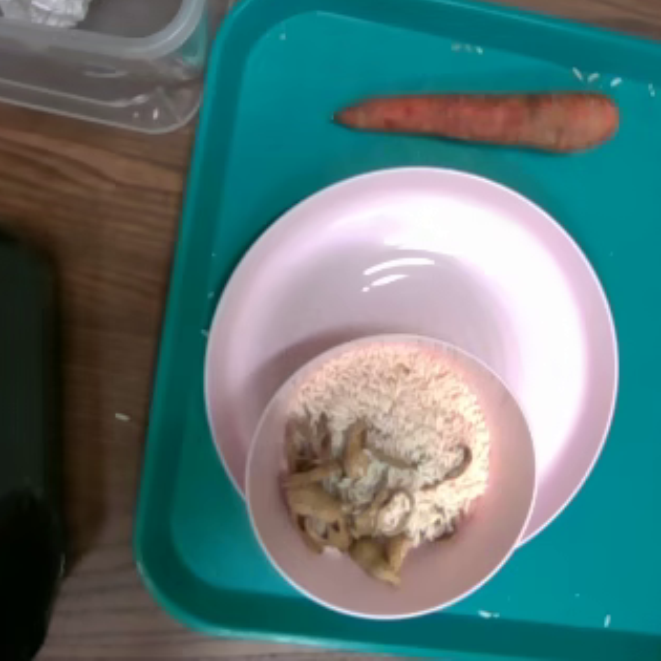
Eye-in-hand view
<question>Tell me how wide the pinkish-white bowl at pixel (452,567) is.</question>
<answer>12.3 centimetres</answer>
